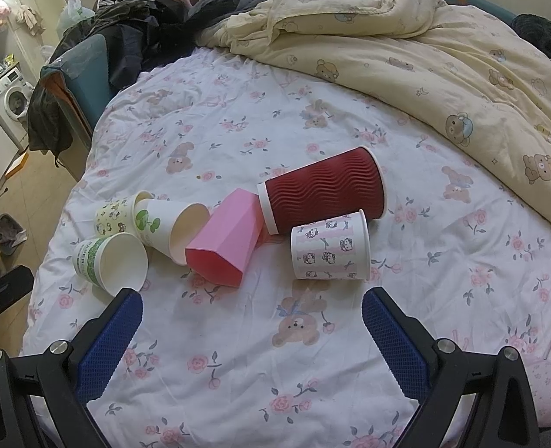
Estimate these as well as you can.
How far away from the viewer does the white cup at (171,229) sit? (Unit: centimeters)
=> About 25.1 cm
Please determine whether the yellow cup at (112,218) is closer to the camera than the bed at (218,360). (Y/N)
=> N
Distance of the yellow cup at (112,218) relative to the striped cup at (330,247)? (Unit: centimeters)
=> About 24.5 cm
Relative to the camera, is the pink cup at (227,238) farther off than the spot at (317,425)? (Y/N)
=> Y
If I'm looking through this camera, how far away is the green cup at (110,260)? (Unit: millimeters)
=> About 244 mm
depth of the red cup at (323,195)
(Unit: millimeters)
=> About 264 mm
